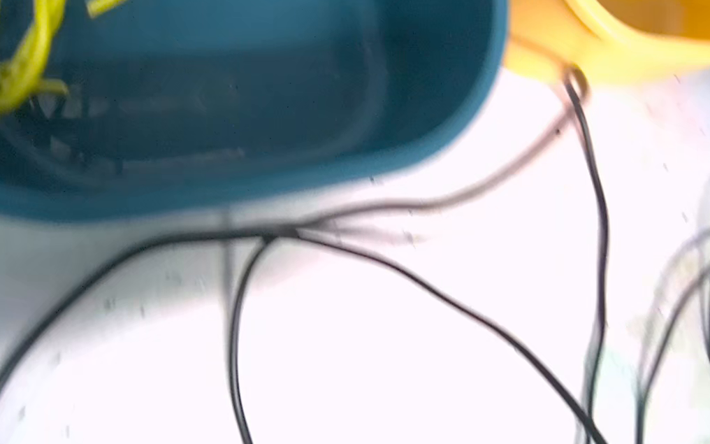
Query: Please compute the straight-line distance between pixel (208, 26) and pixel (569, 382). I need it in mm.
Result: ~216 mm.
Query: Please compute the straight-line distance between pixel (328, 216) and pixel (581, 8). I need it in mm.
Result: ~112 mm.
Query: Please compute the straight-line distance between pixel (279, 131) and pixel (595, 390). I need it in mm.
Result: ~192 mm.
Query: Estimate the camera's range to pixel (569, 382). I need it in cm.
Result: ~22.3 cm.
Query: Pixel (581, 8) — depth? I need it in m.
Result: ~0.154 m.
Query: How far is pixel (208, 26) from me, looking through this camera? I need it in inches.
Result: ~6.9 in.
